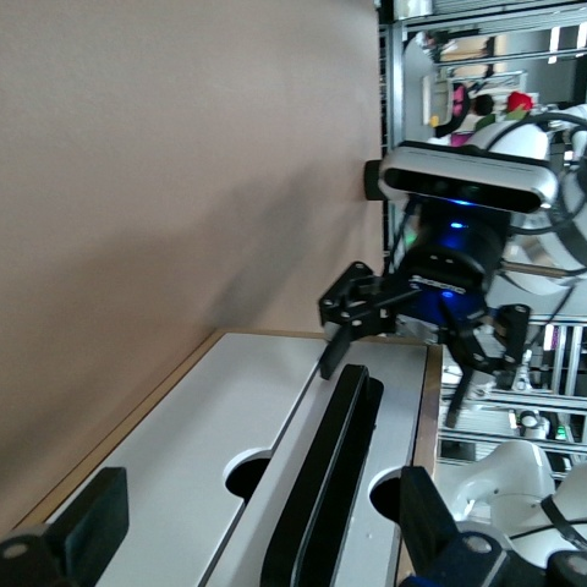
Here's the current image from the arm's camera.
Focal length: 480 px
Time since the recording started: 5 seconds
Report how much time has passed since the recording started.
5 seconds have passed since the recording started.
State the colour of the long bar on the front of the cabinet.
Black
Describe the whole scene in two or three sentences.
A wrist camera looks at a white cabinet with wood-toned edges, set beside a plain beige surface. Another robot gripper with a camera mounted on it reaches in from the upper right, and the viewing gripper's own dark fingers show along the bottom edge. Metal framing, white robot parts and cables fill the background on the right.
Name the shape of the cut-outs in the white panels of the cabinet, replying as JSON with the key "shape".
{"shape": "round"}
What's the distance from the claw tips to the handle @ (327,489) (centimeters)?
about 10.6 centimeters
